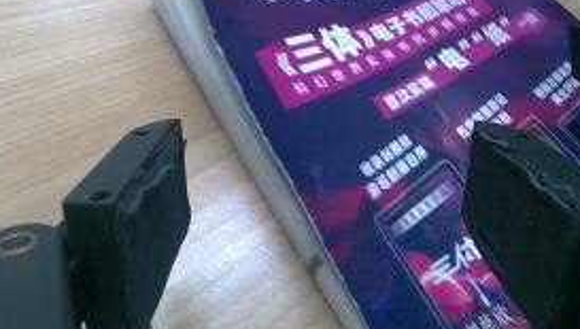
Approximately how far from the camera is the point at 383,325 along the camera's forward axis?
12.2 centimetres

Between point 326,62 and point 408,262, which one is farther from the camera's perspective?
point 326,62

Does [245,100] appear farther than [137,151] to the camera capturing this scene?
Yes

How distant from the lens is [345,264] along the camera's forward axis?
0.418 feet

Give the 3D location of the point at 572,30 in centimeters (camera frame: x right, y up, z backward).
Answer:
(9.8, 4.7, -15.7)

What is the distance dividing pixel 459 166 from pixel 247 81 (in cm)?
7.9

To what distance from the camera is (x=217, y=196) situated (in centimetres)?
15.0

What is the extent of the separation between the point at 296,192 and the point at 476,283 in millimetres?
62

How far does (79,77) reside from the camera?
0.544 ft

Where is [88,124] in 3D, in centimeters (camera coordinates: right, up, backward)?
(-6.8, 1.4, -15.7)

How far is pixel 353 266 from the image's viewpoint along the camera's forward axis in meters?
0.13

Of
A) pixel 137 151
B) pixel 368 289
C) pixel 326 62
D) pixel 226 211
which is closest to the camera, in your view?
pixel 137 151

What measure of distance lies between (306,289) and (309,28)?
0.319 ft

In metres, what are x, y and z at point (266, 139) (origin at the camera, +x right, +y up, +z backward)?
(-0.007, 0.008, -0.138)

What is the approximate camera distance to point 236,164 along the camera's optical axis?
0.515 feet

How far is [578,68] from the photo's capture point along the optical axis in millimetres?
162

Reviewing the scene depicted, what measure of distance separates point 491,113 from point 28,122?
16.7 cm

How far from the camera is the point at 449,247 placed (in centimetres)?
14.2

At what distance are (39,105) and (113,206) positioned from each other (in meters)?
0.11

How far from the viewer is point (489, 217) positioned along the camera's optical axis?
9.4 cm

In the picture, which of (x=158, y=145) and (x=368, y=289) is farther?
(x=368, y=289)

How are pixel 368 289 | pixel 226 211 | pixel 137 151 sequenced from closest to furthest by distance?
pixel 137 151 < pixel 368 289 < pixel 226 211

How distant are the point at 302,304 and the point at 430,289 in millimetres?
37
